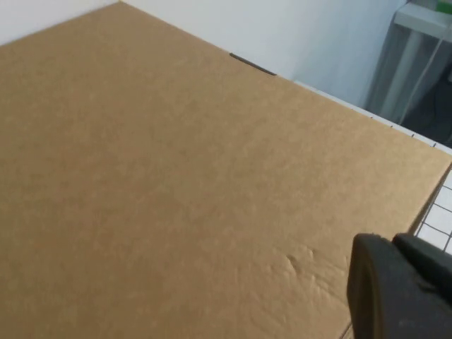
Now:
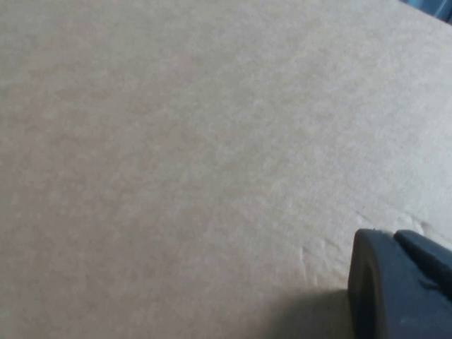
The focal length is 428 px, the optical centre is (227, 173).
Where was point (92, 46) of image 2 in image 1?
[118, 148]
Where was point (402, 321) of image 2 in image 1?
on the gripper
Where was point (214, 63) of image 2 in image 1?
[193, 153]
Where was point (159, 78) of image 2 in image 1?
[158, 166]
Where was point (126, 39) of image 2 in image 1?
[138, 142]
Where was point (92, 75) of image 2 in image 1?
[118, 168]
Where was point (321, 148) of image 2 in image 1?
[255, 205]
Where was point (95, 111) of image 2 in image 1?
[120, 191]
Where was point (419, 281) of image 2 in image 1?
on the gripper
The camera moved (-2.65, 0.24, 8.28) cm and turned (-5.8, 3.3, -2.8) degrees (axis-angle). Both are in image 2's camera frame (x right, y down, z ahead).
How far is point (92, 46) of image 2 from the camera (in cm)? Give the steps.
Same point in image 1: (118, 148)
Lens distortion: small
Corrected for the turn = (118, 148) rotated by (5.8, -3.3, 2.8) degrees = (92, 97)
Disparity in y = 97 - 46 = 51 px
Pixels from centre = 97 - 173 = -76 px
Depth = (focal length × move down - pixels from centre × move ahead) / disparity = (428 × 0.24 - (-76) × 8.28) / 51 = (102.72 - (-629.28)) / 51 = 732 / 51 = 14.4 cm
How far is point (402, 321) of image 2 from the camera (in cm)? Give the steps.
Same point in image 1: it moves with the camera, so can't triangulate
Depth by eye ≈ 6.5 cm
